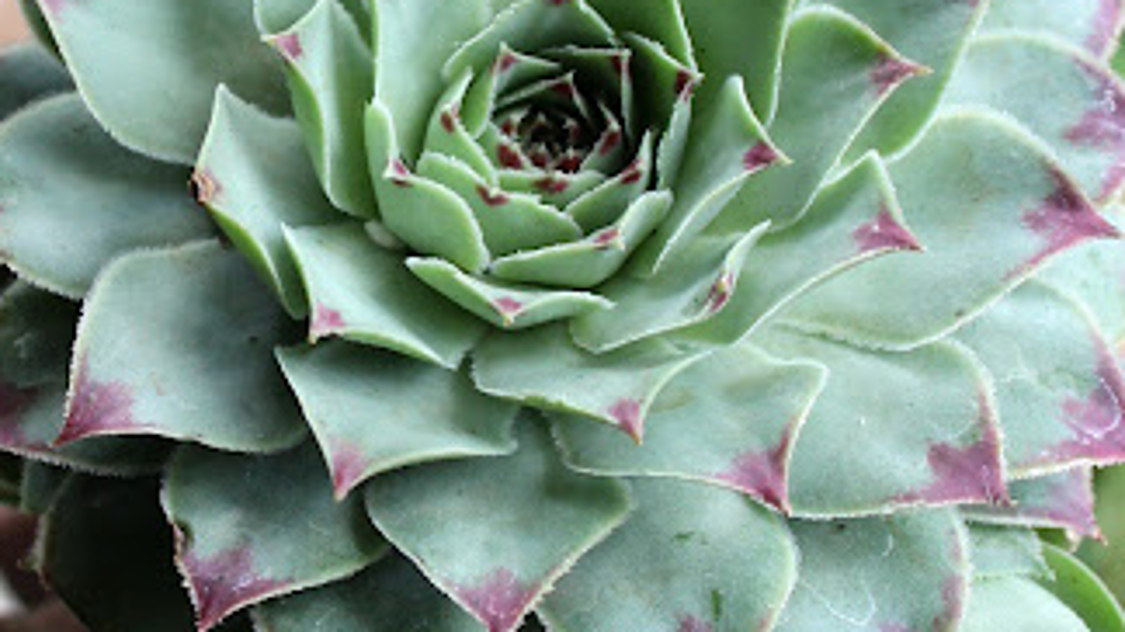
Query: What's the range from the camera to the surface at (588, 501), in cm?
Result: 36.0
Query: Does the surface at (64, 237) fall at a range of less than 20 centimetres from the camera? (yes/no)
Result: No
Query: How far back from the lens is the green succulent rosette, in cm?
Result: 35.6
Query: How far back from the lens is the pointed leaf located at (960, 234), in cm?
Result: 36.5
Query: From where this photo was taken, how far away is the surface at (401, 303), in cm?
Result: 36.2
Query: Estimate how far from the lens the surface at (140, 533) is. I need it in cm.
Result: 37.7
